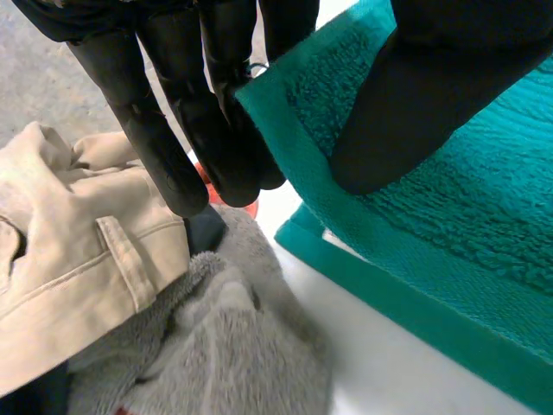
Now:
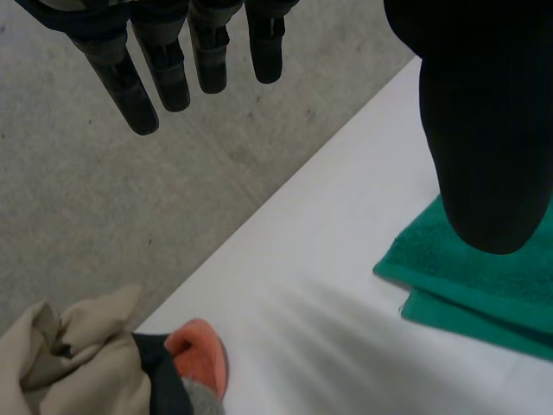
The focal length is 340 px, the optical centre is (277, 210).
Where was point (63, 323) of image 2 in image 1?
[75, 150]
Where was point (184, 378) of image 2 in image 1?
[213, 203]
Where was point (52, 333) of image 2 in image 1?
[66, 153]
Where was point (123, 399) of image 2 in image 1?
[156, 205]
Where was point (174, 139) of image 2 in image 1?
out of view
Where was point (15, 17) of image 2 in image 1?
out of view
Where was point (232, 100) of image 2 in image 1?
out of view
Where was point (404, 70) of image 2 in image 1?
out of view
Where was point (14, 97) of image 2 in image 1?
out of view
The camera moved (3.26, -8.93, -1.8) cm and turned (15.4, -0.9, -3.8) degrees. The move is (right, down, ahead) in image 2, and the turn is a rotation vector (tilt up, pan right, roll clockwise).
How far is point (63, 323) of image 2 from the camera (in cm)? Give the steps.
Match in image 1: (75, 150)
Lens distortion: small
Corrected for the turn = (75, 150) rotated by (-15.4, 0.9, 3.8) degrees = (87, 229)
Parallax in y = 229 − 323 = -94 px
Pixels from centre = 229 − 210 = 19 px
Depth = (focal length × move down − pixels from centre × move ahead) ÷ parallax = (340 × (-8.93) − 19 × (-1.8)) ÷ (-94) = (-3036.2 − (-34.2)) ÷ (-94) = -3002 ÷ (-94) = 31.9 cm
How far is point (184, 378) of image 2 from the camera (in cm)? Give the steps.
Match in image 1: (213, 203)
Lens distortion: small
Corrected for the turn = (213, 203) rotated by (-15.4, 0.9, 3.8) degrees = (214, 292)
Parallax in y = 292 − 378 = -86 px
Pixels from centre = 292 − 210 = 82 px
Depth = (focal length × move down − pixels from centre × move ahead) ÷ parallax = (340 × (-8.93) − 82 × (-1.8)) ÷ (-86) = (-3036.2 − (-147.6)) ÷ (-86) = -2888.6 ÷ (-86) = 33.6 cm
